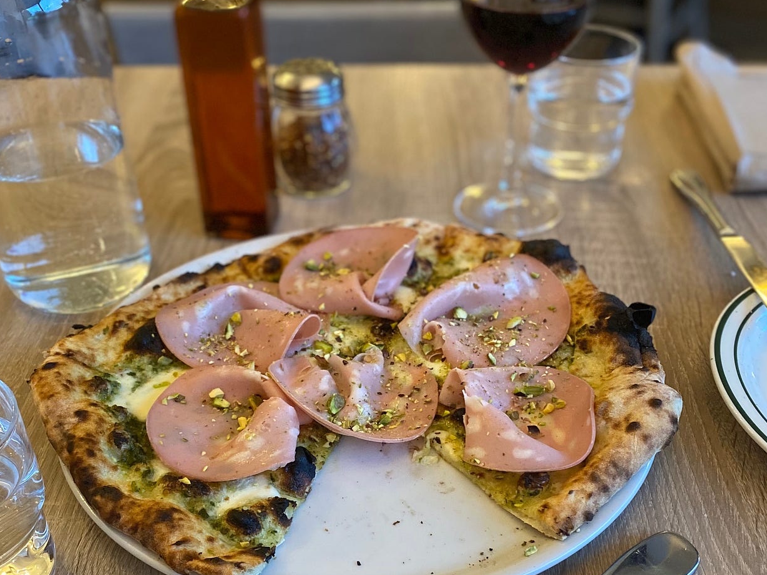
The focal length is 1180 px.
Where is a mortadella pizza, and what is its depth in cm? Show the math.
Pixel: (361, 369)
Endpoints: (46, 418), (651, 355)
Size in the image = sqrt((651 - 46)**2 + (418 - 355)**2) = 608 px
True size ~ 28.6 cm
Depth = focal length * true size / size in the image = 1180 * 28.6 / 608 = 55.5 cm
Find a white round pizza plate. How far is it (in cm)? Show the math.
Pixel: (384, 526)
Endpoints: (64, 468), (563, 559)
Size in the image = sqrt((563 - 64)**2 + (559 - 468)**2) = 507 px
True size ~ 21.3 cm
Depth = focal length * true size / size in the image = 1180 * 21.3 / 507 = 49.6 cm
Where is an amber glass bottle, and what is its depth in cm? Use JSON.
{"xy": [225, 79], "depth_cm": 65.1}
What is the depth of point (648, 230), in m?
0.72
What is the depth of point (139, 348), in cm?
57.3
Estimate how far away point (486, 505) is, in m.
0.51
